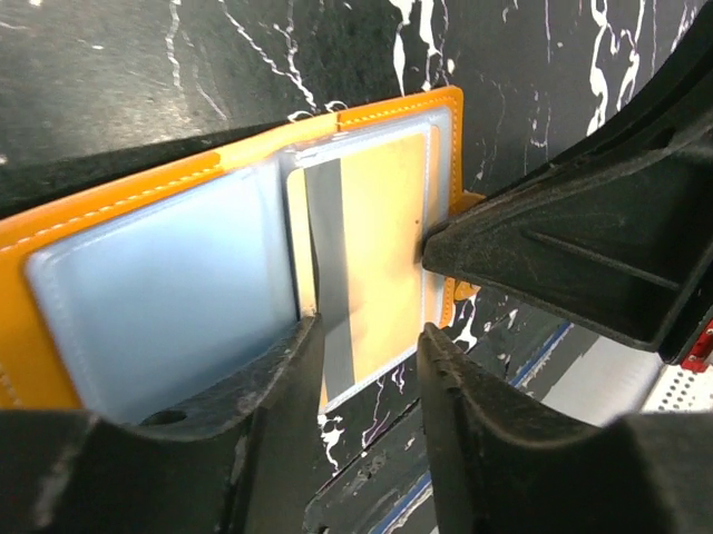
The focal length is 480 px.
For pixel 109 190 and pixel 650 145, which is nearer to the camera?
pixel 109 190

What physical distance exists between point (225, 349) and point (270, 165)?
50 millimetres

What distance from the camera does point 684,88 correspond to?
13.7 centimetres

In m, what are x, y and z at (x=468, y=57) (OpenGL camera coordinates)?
(0.041, 0.076, -0.174)

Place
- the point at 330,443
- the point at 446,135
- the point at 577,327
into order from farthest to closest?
the point at 577,327 > the point at 330,443 > the point at 446,135

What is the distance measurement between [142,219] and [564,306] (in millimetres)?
128

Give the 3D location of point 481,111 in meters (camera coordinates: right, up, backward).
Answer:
(0.050, 0.062, -0.190)

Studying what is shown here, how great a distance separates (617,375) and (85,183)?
1.882 feet

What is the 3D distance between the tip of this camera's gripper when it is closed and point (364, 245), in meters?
0.027

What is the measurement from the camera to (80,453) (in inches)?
1.38

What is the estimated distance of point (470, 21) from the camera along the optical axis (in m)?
0.168

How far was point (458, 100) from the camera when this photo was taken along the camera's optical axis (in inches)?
6.88

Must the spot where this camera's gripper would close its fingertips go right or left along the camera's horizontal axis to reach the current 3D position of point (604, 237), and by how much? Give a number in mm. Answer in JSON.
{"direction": "right", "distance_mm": 74}

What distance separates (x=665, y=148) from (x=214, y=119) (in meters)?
0.116

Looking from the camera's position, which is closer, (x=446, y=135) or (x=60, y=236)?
(x=60, y=236)

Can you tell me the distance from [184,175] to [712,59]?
14.8 cm

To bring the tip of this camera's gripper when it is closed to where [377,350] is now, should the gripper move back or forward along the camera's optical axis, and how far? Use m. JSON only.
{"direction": "forward", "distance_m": 0.030}

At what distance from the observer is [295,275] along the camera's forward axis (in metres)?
0.140

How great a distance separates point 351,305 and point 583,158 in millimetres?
89

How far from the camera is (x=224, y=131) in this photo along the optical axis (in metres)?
0.120

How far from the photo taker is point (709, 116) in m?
0.117

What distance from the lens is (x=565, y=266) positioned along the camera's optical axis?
155 mm

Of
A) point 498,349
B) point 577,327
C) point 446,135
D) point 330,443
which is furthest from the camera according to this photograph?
point 577,327

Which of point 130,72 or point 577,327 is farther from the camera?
point 577,327

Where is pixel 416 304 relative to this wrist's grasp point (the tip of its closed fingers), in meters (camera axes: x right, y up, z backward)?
(0.020, 0.005, -0.038)

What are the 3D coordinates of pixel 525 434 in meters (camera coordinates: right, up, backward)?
(0.023, -0.022, -0.063)

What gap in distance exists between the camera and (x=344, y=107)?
14.3 centimetres
